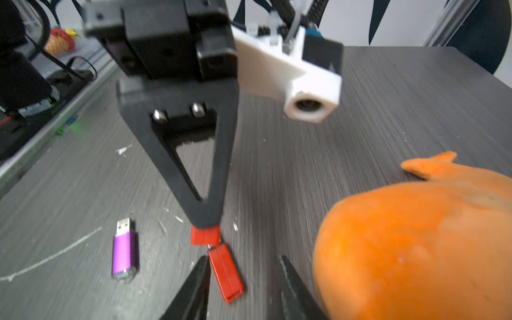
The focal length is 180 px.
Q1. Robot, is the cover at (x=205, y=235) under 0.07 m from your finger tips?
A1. Yes

